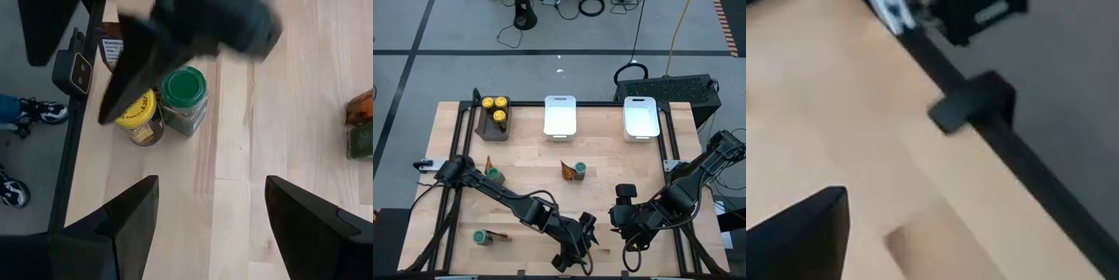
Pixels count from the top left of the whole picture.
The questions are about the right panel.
**Question:** How far back from the lens is the point at [944, 68] in mm? Return JSON.
**Answer:** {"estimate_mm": 362}

**Question:** Who's closer to the camera, the point at [1003, 71] or the point at [1017, 171]? Return JSON.
**Answer:** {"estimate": "point at [1017, 171]"}

**Question:** Does the point at [1023, 105] lie farther from the camera than the point at [905, 190]? Return JSON.
**Answer:** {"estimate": true}

**Question:** Relative to the point at [988, 81], how far back does the point at [1058, 132] sit in mm? Return JSON.
**Answer:** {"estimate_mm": 897}

